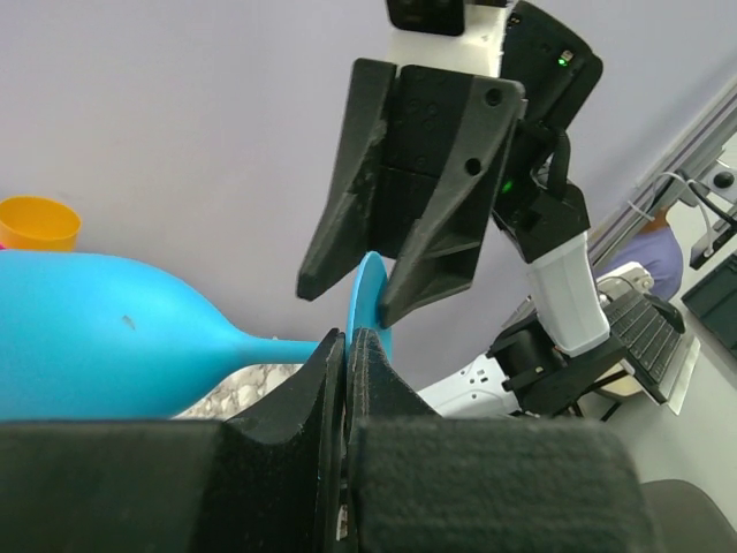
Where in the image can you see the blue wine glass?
(104, 334)

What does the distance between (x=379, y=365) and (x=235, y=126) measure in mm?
618

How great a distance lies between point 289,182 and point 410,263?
0.538m

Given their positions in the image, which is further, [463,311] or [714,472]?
[714,472]

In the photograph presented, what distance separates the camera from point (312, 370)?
0.105m

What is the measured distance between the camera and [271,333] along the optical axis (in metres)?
0.845

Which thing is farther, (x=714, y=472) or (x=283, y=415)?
(x=714, y=472)

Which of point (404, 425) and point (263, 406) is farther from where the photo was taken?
point (263, 406)

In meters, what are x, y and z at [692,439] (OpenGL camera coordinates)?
(1.513, -0.741, -2.109)

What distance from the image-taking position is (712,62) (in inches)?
22.31

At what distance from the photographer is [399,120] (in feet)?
0.758

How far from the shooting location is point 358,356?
116mm

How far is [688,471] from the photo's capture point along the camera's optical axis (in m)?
2.056

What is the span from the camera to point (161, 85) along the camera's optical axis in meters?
0.617

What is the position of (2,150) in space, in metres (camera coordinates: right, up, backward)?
(-0.563, 0.201, -0.679)

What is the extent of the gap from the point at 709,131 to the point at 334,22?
20.29 inches

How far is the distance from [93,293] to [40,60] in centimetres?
64.4

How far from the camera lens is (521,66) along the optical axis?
27.4 cm
